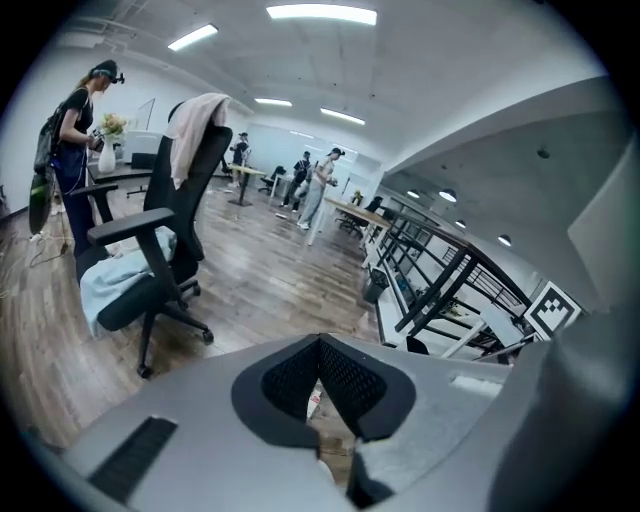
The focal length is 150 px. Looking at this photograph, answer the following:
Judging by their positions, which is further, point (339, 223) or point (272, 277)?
point (339, 223)

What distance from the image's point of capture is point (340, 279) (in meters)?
1.773

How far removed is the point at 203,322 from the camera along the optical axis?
75.4 cm

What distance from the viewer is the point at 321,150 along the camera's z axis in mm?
4291

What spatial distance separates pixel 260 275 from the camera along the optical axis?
1.327 m

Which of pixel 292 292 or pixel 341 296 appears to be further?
pixel 341 296

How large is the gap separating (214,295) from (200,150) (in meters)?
0.907

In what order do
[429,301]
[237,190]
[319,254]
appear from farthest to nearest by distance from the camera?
[237,190], [319,254], [429,301]

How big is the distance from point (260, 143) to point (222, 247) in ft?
16.490

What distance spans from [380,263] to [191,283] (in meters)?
2.295

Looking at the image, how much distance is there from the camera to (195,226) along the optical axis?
1058 mm

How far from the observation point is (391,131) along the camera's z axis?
3442 millimetres

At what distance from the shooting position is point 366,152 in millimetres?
4003

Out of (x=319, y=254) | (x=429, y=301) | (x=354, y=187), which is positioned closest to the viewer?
(x=429, y=301)

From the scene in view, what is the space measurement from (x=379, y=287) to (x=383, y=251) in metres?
1.312

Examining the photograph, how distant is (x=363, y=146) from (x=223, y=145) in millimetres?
4967

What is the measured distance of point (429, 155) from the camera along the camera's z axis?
75.02 inches

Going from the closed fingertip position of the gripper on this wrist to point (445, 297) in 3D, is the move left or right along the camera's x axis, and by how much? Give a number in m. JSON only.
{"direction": "right", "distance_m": 0.976}

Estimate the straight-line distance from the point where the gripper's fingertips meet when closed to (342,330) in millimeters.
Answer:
1153

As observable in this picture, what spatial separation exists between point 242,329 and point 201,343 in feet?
0.843

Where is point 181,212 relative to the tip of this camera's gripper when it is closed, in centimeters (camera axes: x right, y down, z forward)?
(-56.8, -24.5, 37.2)

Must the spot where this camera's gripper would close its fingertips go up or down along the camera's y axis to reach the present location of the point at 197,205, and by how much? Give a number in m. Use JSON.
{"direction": "up", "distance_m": 0.267}

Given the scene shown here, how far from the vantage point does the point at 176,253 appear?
529 mm

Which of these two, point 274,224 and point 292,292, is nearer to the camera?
point 292,292

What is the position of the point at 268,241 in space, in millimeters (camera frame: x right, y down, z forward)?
(-652, -230, 1933)

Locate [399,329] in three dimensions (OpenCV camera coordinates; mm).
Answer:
(707, 614, 1152)

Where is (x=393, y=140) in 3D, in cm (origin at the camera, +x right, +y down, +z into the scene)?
(225.4, -354.7, 356.1)
